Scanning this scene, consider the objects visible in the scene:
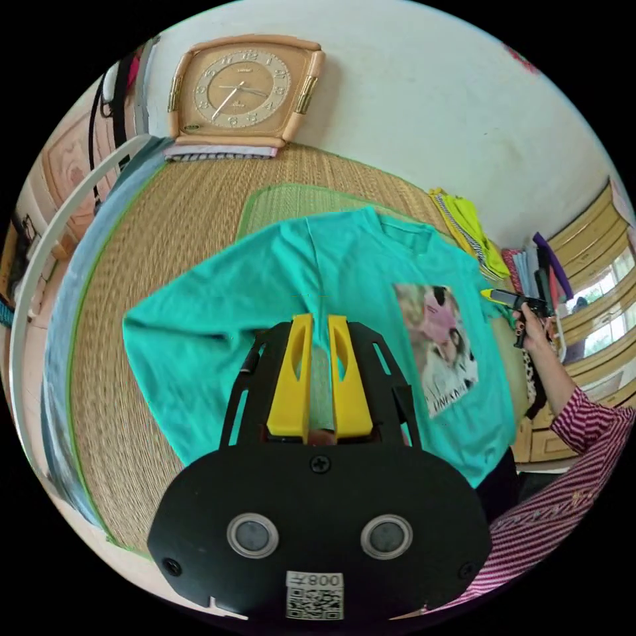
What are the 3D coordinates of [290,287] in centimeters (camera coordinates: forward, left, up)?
(23.8, 4.0, 4.8)

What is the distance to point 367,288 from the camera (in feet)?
0.942

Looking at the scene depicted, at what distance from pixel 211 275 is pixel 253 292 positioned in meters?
0.062

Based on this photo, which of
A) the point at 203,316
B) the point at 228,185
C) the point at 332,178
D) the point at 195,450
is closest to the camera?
the point at 195,450

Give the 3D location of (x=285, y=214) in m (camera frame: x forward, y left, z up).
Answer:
(0.295, 0.064, 0.195)

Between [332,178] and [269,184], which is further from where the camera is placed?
[332,178]

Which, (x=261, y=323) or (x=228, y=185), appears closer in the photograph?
(x=261, y=323)

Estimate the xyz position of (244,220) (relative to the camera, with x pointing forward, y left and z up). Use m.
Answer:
(0.266, 0.126, 0.173)

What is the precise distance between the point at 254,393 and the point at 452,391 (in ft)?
1.178

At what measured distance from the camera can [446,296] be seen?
35.7 centimetres

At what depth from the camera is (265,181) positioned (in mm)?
316

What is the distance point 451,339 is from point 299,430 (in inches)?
14.80

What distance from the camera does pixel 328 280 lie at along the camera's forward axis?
0.264m

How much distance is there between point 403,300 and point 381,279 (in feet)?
0.177

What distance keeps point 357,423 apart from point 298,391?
0.090ft

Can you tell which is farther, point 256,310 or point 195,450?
point 256,310

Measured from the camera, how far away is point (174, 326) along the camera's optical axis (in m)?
0.164

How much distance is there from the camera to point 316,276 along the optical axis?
10.08 inches

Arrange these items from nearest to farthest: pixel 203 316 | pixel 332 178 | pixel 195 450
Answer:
pixel 195 450 → pixel 203 316 → pixel 332 178

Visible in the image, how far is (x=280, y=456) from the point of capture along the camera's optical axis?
0.160 feet

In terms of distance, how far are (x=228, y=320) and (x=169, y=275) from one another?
121mm

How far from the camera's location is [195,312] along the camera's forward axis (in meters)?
0.181

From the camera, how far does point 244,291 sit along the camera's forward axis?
219 mm
